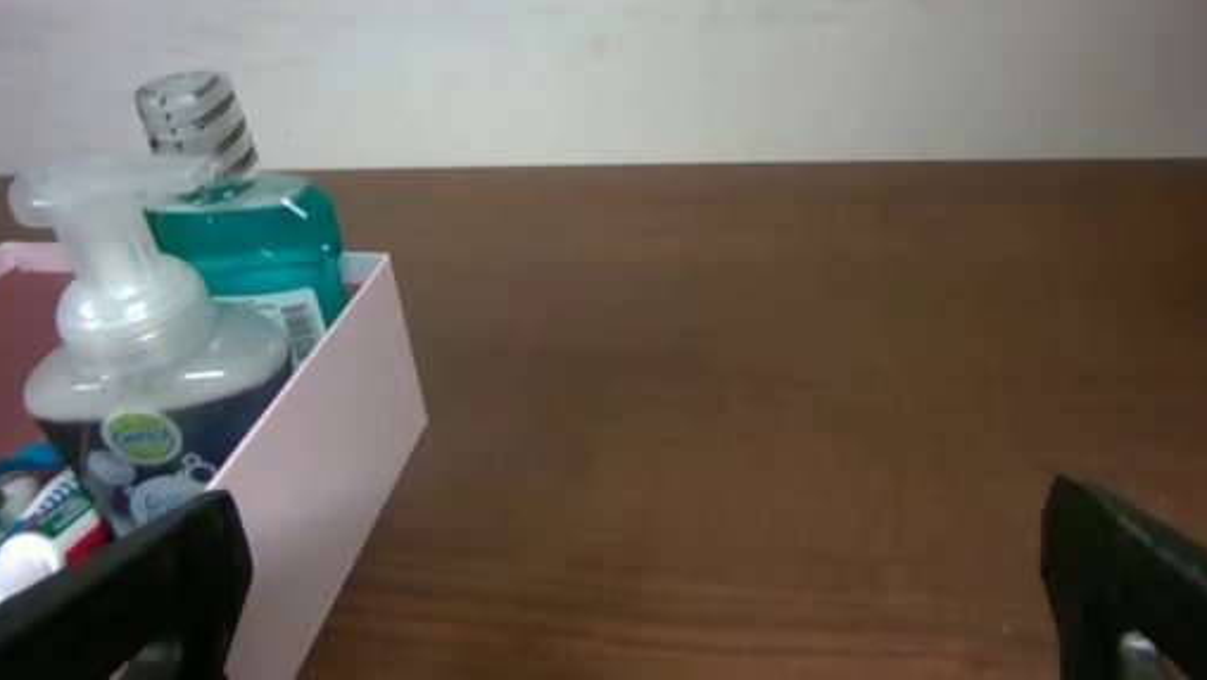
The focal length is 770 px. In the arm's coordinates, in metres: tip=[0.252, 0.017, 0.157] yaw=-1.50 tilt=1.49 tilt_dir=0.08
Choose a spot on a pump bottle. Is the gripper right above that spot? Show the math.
Pump bottle: at (136, 383)
Where the gripper would land: below the image
Error right in the image ≈ -0.157 m
Error up in the image ≈ 0.126 m
Image right, in the arm's axes = (cos(yaw), sin(yaw)) = (cos(-1.50), sin(-1.50)) = (0.071, -0.997)
Image up, in the arm's axes = (-sin(yaw), cos(yaw)) = (0.997, 0.071)
Move = error right * image right + error up * image up = -0.157 * (0.071, -0.997) + 0.126 * (0.997, 0.071) = (0.114, 0.165) m
New position = tip + move = (0.252, 0.017) + (0.114, 0.165) = (0.366, 0.182) m
Distance to move = sqrt(0.114^2 + 0.165^2) = 0.201 m
Lined up (within 0.02 m)? 0.201 >= 0.02, so no
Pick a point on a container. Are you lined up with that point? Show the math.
Container: at (326, 452)
Where the gripper would land: below the image
Error right in the image ≈ -0.111 m
Error up in the image ≈ 0.140 m
Image right, in the arm's axes = (cos(yaw), sin(yaw)) = (cos(-1.50), sin(-1.50)) = (0.071, -0.997)
Image up, in the arm's axes = (-sin(yaw), cos(yaw)) = (0.997, 0.071)
Move = error right * image right + error up * image up = -0.111 * (0.071, -0.997) + 0.140 * (0.997, 0.071) = (0.132, 0.121) m
New position = tip + move = (0.252, 0.017) + (0.132, 0.121) = (0.384, 0.138) m
Distance to move = sqrt(0.132^2 + 0.121^2) = 0.179 m
Lined up (within 0.02 m)? 0.179 >= 0.02, so no
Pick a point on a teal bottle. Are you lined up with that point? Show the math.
Teal bottle: at (245, 229)
Where the gripper would land: below the image
Error right in the image ≈ -0.137 m
Error up in the image ≈ 0.178 m
Image right, in the arm's axes = (cos(yaw), sin(yaw)) = (cos(-1.50), sin(-1.50)) = (0.071, -0.997)
Image up, in the arm's axes = (-sin(yaw), cos(yaw)) = (0.997, 0.071)
Move = error right * image right + error up * image up = -0.137 * (0.071, -0.997) + 0.178 * (0.997, 0.071) = (0.168, 0.149) m
New position = tip + move = (0.252, 0.017) + (0.168, 0.149) = (0.420, 0.166) m
Distance to move = sqrt(0.168^2 + 0.149^2) = 0.225 m
Lined up (within 0.02 m)? 0.225 >= 0.02, so no
